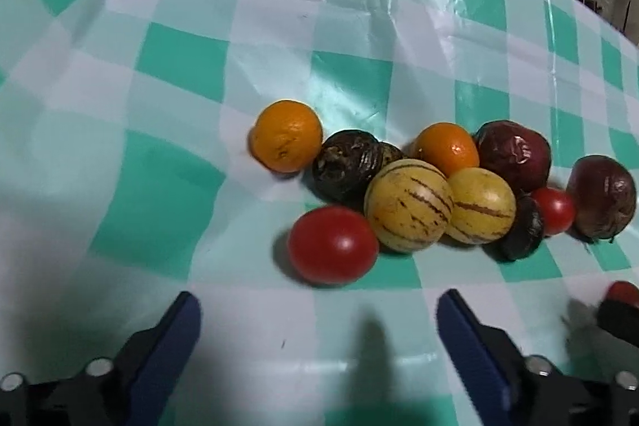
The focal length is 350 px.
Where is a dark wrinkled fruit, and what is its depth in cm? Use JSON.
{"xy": [348, 161], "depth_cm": 18.3}
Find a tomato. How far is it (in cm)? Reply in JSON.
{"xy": [332, 244], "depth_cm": 14.3}
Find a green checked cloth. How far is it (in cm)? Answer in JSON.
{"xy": [75, 69], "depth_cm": 12.1}
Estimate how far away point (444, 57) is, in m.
0.234
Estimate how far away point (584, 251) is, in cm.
21.1
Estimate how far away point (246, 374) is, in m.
0.123
